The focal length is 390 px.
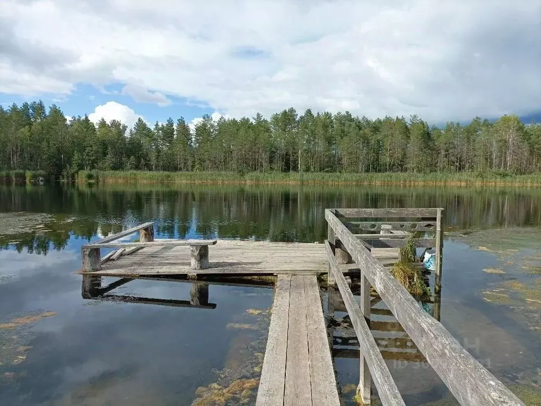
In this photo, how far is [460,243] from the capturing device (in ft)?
47.5

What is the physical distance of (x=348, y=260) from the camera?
8.38m

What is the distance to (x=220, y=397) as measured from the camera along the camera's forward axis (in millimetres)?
4614

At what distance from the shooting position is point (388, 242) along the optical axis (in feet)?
28.7

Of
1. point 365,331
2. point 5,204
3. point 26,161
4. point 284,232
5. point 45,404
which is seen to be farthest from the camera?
point 26,161

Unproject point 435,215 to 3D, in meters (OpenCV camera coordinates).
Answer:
(3.72, 0.27, 8.83)

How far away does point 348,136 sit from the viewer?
7292 centimetres

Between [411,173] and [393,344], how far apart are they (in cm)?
5692

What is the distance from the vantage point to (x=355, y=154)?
7204cm

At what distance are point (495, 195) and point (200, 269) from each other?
120 ft

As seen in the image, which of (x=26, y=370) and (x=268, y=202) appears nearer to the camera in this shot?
(x=26, y=370)

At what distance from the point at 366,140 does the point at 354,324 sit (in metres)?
75.4

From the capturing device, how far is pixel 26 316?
7.33 m

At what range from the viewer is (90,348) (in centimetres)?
601

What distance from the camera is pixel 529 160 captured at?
72.0 m

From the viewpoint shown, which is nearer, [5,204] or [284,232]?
[284,232]

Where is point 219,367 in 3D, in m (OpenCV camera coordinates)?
(-0.70, 2.25, 5.36)

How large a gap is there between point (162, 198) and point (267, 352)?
29.9 meters

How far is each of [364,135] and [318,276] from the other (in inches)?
2778

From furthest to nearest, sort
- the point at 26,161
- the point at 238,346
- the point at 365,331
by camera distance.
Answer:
the point at 26,161, the point at 238,346, the point at 365,331

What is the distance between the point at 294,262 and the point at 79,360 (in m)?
5.21

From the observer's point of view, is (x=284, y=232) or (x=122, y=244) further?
(x=284, y=232)

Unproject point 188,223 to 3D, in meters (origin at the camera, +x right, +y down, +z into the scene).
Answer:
(-4.17, 1.02, 19.85)
